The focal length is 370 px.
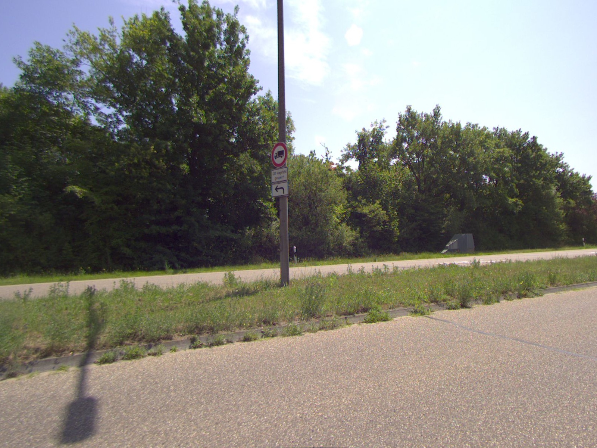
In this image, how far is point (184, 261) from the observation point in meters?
18.6

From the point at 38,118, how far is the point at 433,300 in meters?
19.5

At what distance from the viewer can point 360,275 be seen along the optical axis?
1007 centimetres

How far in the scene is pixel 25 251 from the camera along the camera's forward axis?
16.2 metres

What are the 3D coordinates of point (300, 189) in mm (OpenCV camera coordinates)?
(130, -2298, 25345)

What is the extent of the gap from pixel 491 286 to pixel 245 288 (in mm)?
5460

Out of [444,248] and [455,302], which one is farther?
[444,248]

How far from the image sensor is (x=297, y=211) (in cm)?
2519

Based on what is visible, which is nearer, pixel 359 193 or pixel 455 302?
pixel 455 302

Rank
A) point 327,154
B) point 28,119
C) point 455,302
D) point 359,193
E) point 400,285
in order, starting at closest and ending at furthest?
point 455,302, point 400,285, point 28,119, point 327,154, point 359,193

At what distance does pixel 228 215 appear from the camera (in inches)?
932

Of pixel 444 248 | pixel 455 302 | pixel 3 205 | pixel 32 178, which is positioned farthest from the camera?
pixel 444 248

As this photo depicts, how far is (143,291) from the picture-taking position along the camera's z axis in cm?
732

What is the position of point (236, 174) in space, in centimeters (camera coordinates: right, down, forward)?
(-379, -291, 2287)

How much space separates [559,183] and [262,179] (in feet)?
147

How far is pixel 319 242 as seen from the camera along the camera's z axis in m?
24.7

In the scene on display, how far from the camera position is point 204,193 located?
2457 cm

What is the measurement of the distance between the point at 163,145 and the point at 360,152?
63.1 feet

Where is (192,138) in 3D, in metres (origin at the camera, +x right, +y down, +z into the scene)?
(-6.63, -5.16, 23.52)

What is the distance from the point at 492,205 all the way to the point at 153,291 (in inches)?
1865

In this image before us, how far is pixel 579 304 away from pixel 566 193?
4960 centimetres

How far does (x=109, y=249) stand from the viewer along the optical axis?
735 inches

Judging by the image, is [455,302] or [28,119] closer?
[455,302]
